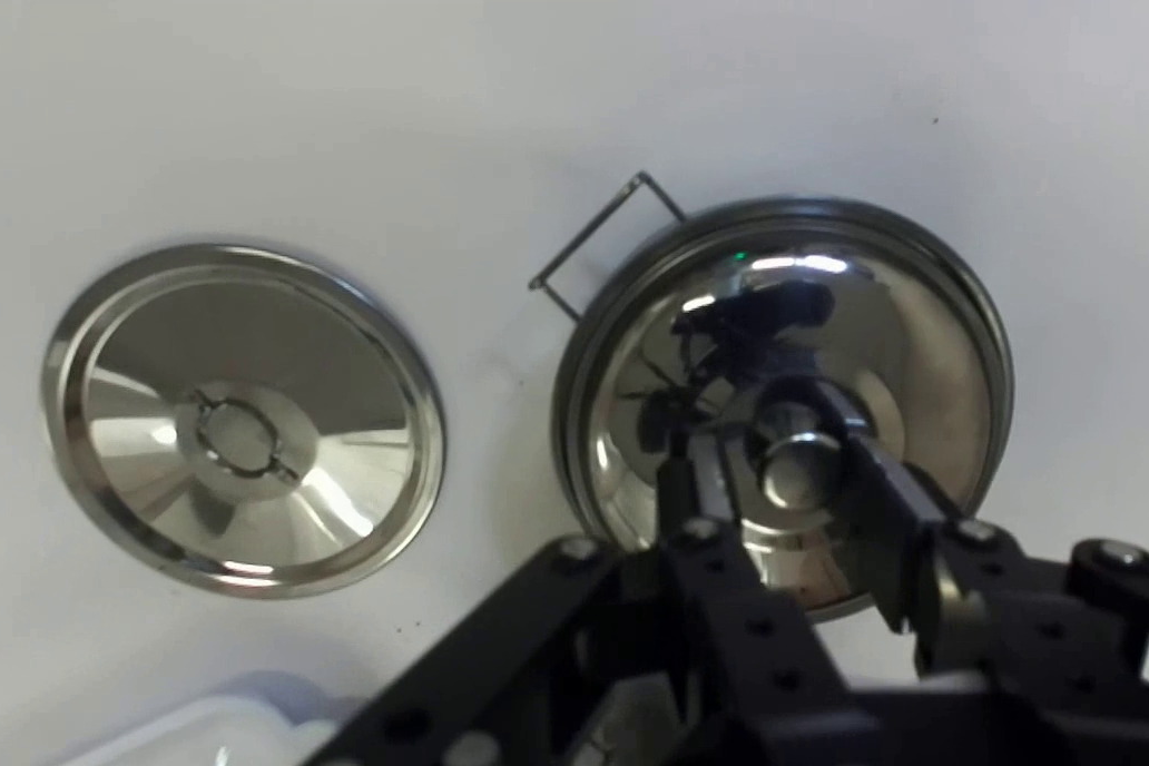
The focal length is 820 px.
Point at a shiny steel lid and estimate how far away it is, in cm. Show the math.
Position in the image: (242, 399)
Opposite edges: (43, 401), (443, 441)
Span in the image = sqrt((443 - 43)^2 + (441 - 401)^2) = 402 px
Real span ≈ 10.1 cm
Depth = focal length * real span / span in the image = 820 * 10.1 / 402 = 20.6 cm
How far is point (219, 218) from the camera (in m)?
0.196
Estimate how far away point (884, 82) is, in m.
0.190
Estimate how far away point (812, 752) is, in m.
0.076
